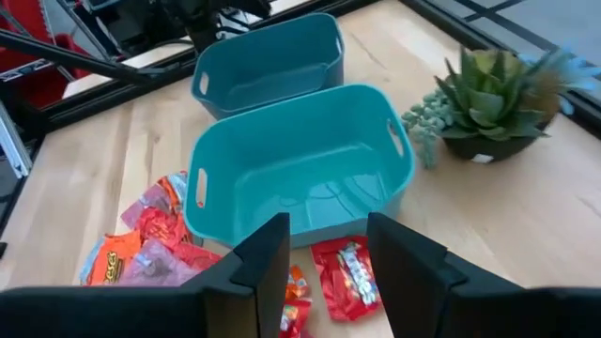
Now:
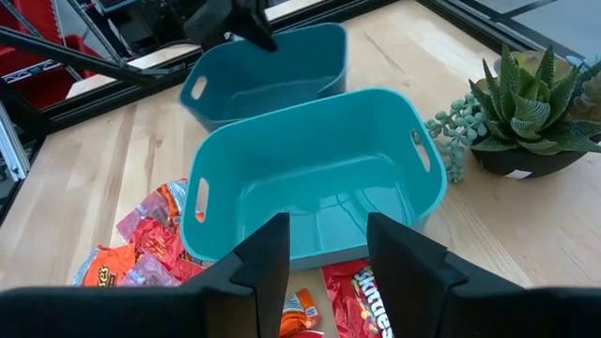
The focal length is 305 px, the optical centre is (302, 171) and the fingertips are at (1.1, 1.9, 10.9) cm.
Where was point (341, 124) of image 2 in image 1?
[328, 117]
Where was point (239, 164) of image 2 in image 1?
[236, 156]
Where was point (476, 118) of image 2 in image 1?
[443, 110]
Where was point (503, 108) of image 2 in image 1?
[464, 100]
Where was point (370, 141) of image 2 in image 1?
[353, 132]
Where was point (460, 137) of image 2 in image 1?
[431, 127]
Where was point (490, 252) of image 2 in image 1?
[458, 228]
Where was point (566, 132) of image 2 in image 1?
[517, 121]
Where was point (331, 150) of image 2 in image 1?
[319, 141]
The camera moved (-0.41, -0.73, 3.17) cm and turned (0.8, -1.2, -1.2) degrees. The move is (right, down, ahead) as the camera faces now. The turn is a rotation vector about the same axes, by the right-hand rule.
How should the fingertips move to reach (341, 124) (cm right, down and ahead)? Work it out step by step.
Match in image 1: (328, 117)
Lens distortion: small
Corrected for the turn = (328, 117) rotated by (-0.8, 1.2, 1.2) degrees = (335, 122)
Shift in x = 335 - 341 = -6 px, too small to triangulate
Depth ≈ 30.8 cm
Right of the camera = (x - centre x) * depth / focal length = (341 - 302) * 30.8 / 305 = 3.9 cm
Down from the camera = (y - centre y) * depth / focal length = (124 - 171) * 30.8 / 305 = -4.7 cm
Offset = (right, down, depth) - fingertips = (3.9, -4.7, 30.8) - (1.1, 1.9, 10.9) = (2.8, -6.6, 19.9) cm
Between the fingers? no
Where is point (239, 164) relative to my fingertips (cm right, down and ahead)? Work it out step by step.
Match in image 1: (236, 156)
Lens distortion: small
Corrected for the turn = (236, 156) rotated by (-0.8, 1.2, 1.2) degrees = (243, 159)
Shift in y = 159 - 164 = -5 px, too small to triangulate
Depth ≈ 33.0 cm
Right of the camera = (x - centre x) * depth / focal length = (239 - 302) * 33.0 / 305 = -6.8 cm
Down from the camera = (y - centre y) * depth / focal length = (164 - 171) * 33.0 / 305 = -0.8 cm
Offset = (right, down, depth) - fingertips = (-6.8, -0.8, 33.0) - (1.1, 1.9, 10.9) = (-7.9, -2.7, 22.1) cm
Between the fingers? no
